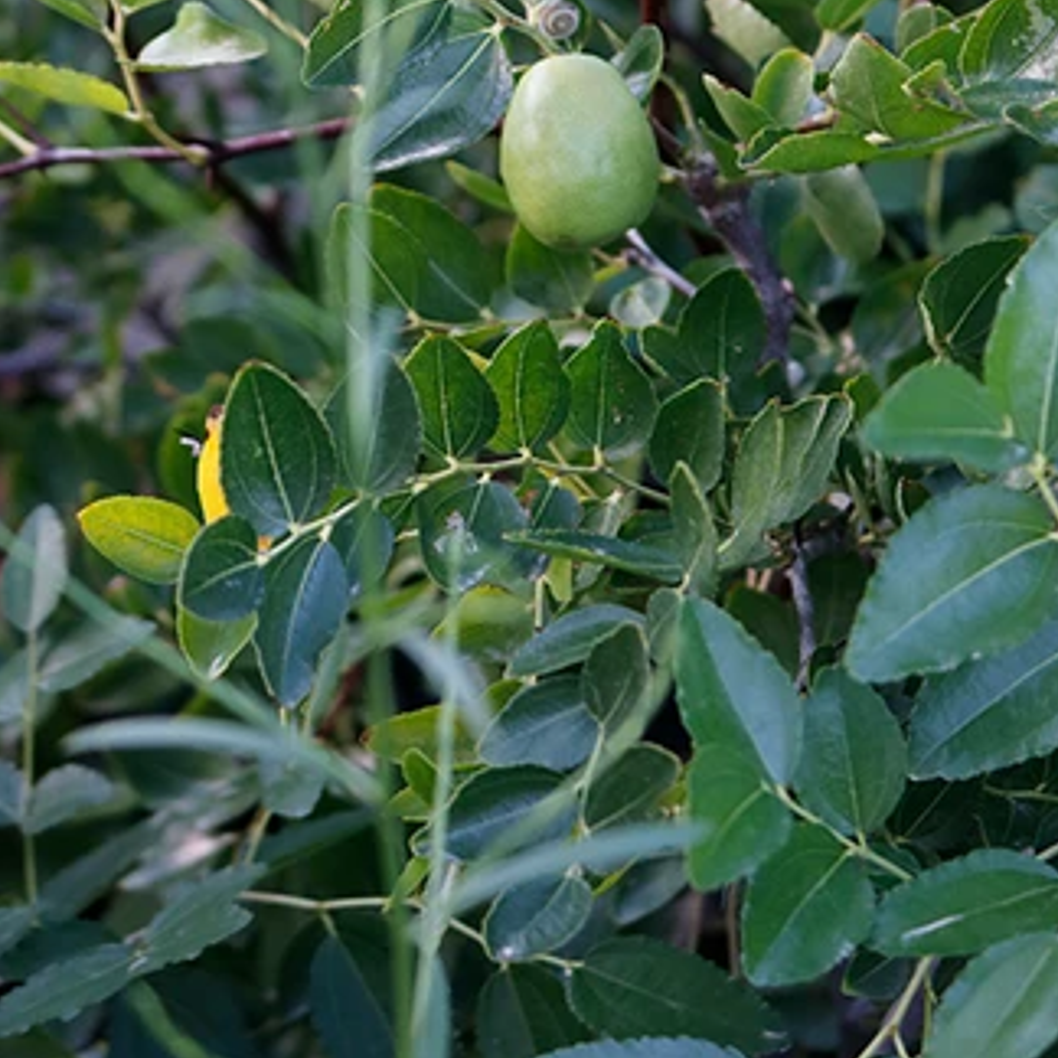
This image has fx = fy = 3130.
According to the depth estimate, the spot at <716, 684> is 0.41 m from the camera.
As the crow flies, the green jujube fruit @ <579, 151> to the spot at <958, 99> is 0.06 m.
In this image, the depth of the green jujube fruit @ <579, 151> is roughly 0.48 m.
